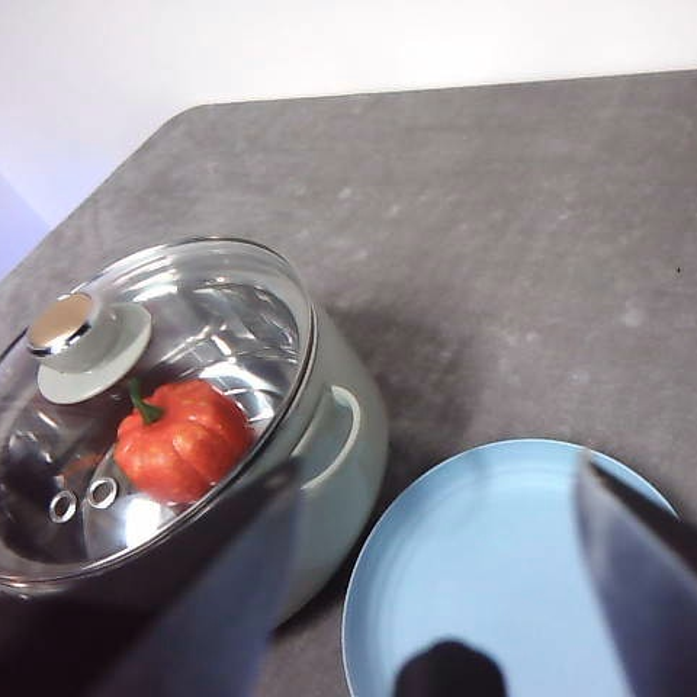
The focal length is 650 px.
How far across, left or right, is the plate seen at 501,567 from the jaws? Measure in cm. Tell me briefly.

Estimate: 3.8 cm right.

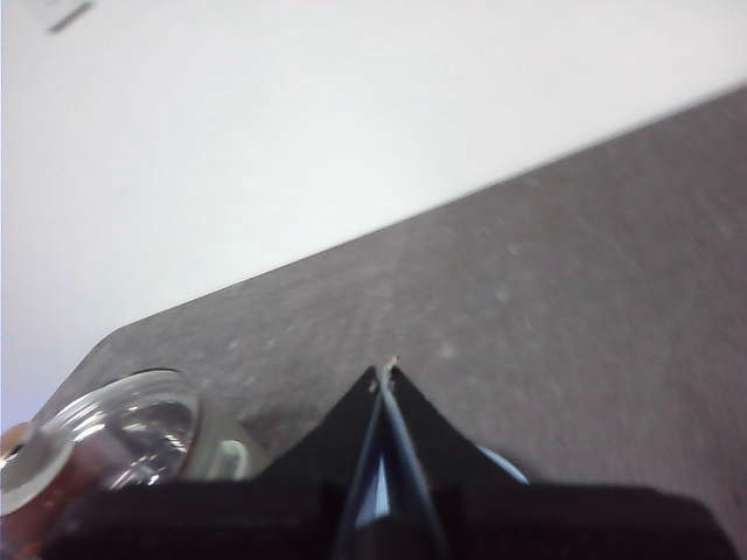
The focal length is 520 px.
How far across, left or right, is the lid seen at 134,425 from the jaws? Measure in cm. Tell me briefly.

Estimate: 22.8 cm left.

